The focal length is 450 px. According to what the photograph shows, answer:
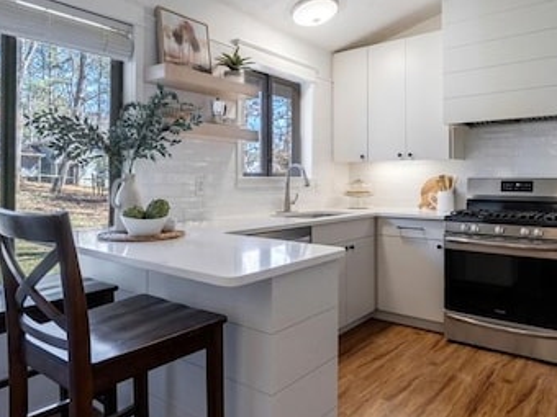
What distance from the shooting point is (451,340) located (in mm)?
3143

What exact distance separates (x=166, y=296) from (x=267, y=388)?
0.56 m

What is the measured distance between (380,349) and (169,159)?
1.86m

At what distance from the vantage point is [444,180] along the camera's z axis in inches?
144

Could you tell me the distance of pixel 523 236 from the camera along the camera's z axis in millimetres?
2802

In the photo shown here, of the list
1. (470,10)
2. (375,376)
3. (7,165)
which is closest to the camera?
(7,165)

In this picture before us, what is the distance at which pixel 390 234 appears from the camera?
347 cm

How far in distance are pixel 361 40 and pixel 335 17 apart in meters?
0.66

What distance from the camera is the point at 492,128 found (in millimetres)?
3471

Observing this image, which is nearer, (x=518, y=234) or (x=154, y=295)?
(x=154, y=295)

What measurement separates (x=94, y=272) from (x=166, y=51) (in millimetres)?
1294

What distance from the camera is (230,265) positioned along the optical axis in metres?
1.42

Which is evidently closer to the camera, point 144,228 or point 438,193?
point 144,228

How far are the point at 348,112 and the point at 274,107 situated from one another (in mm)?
738

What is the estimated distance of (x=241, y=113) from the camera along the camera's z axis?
10.7 ft

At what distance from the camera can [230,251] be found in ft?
5.58

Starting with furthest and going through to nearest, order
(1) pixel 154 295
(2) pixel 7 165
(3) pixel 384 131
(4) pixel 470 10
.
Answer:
(3) pixel 384 131 → (4) pixel 470 10 → (2) pixel 7 165 → (1) pixel 154 295

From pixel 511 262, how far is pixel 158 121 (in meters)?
2.35

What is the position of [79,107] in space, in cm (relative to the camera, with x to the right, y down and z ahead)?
(-107, -56, 241)

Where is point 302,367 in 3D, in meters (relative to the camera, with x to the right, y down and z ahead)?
(0.09, 0.55, 1.59)

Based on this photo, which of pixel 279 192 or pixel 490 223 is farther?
pixel 279 192

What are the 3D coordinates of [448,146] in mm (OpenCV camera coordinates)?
(1335, -496, 3418)

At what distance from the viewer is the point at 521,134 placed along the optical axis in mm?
3352
